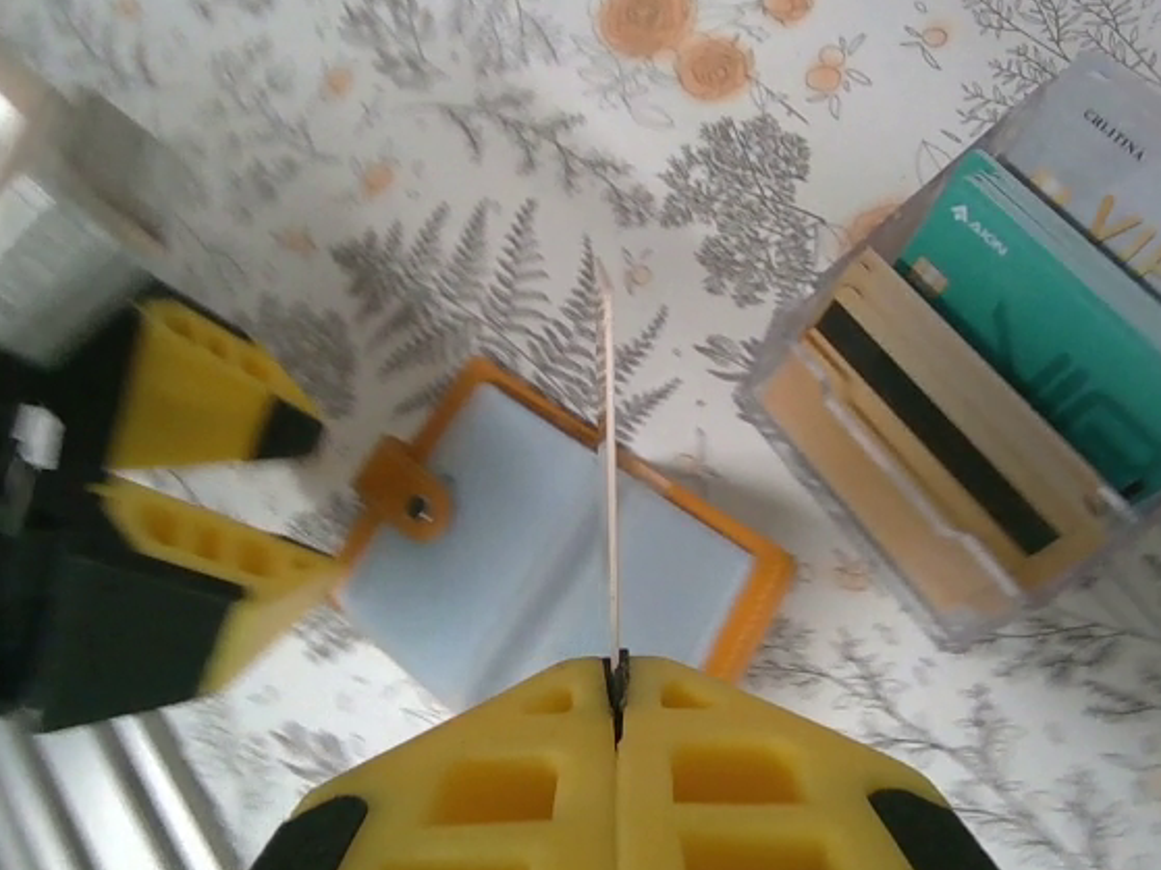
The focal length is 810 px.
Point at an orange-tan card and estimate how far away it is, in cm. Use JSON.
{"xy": [929, 437], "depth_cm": 22.1}
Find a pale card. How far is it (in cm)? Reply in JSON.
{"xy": [1159, 189], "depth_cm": 19.7}
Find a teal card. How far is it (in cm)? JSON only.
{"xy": [1066, 343], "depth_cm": 20.5}
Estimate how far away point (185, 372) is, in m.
0.230
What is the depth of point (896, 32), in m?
0.302
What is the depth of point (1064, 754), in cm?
22.7
